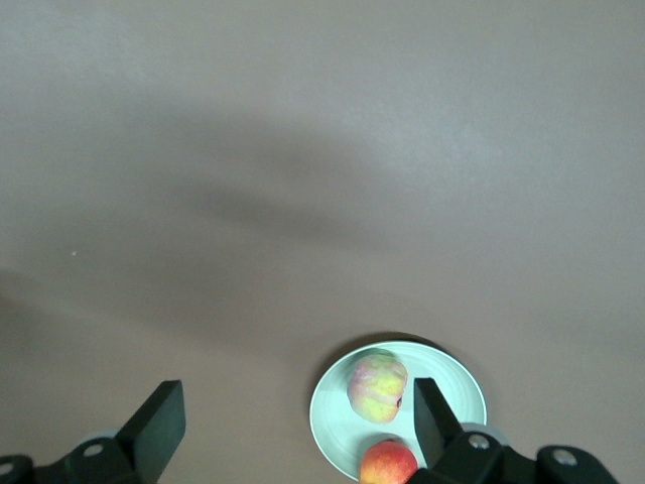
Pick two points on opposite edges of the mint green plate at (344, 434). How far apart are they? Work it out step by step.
Actual size ~ 22.2 cm
Edge pixels: (309, 422), (480, 389)
Apparent size = sqrt((480 - 309)**2 + (422 - 389)**2) = 174 px
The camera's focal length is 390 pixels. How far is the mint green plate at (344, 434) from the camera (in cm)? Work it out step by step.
Depth = focal length * actual size / apparent size = 390 * 22.2 / 174 = 49.8 cm
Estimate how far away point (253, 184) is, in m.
0.459
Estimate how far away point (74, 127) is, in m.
0.462
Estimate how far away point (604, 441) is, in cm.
50.0
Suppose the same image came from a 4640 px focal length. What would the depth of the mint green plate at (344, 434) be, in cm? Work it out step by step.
Depth = focal length * actual size / apparent size = 4640 * 22.2 / 174 = 592.0 cm
